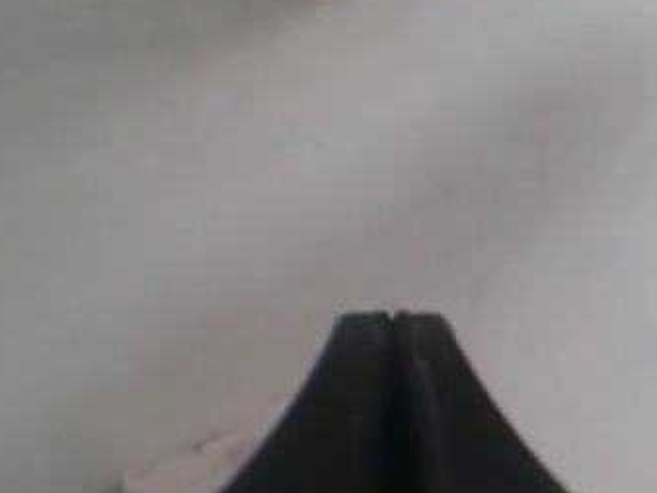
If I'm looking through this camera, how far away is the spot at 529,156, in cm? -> about 19.8 centimetres
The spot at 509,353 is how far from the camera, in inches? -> about 7.7 inches
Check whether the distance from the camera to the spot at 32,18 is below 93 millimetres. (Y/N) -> N
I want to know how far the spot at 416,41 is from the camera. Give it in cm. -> about 19.2 centimetres
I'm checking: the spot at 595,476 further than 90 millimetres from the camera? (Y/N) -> Y
